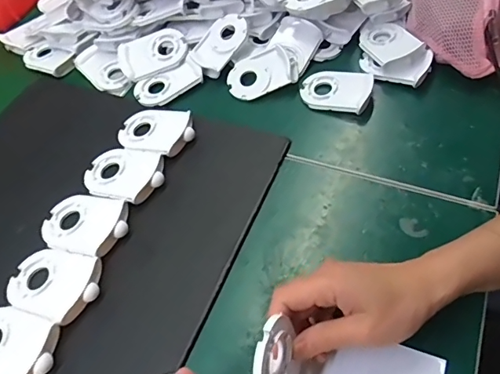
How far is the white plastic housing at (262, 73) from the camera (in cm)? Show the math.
Endpoints: (228, 91), (295, 62)
True size ≈ 8.8 cm
Size in the image = sqrt((295 - 228)^2 + (91 - 62)^2) = 73 px
Focal length ≈ 450 px
Depth = focal length * true size / size in the image = 450 * 8.8 / 73 = 54.2 cm
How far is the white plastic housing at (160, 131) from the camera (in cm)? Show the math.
Endpoints: (118, 132), (195, 136)
True size ≈ 8.7 cm
Size in the image = sqrt((195 - 118)^2 + (136 - 132)^2) = 77 px
Depth = focal length * true size / size in the image = 450 * 8.7 / 77 = 50.8 cm
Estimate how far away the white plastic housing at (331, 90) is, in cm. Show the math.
Endpoints: (300, 87), (371, 96)
True size ≈ 8.4 cm
Size in the image = sqrt((371 - 300)^2 + (96 - 87)^2) = 72 px
Depth = focal length * true size / size in the image = 450 * 8.4 / 72 = 52.5 cm
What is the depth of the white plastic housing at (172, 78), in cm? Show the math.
Endpoints: (137, 101), (201, 67)
True size ≈ 9.0 cm
Size in the image = sqrt((201 - 137)^2 + (101 - 67)^2) = 72 px
Depth = focal length * true size / size in the image = 450 * 9.0 / 72 = 56.2 cm
